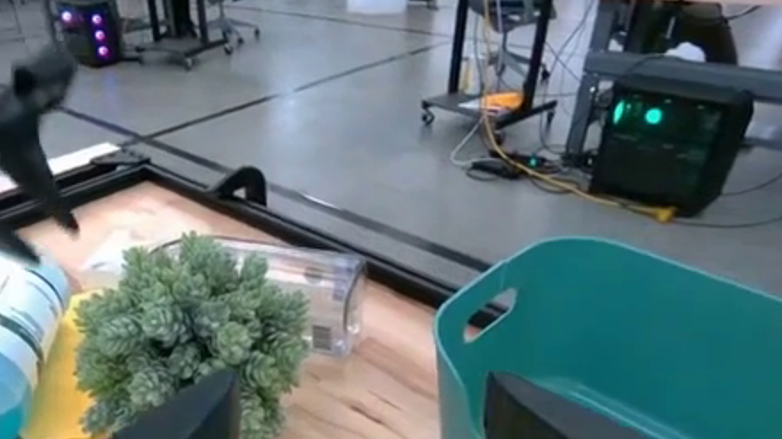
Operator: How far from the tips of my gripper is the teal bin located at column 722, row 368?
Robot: 36 centimetres
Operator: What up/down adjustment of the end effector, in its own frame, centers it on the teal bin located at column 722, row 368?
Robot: 12 centimetres down
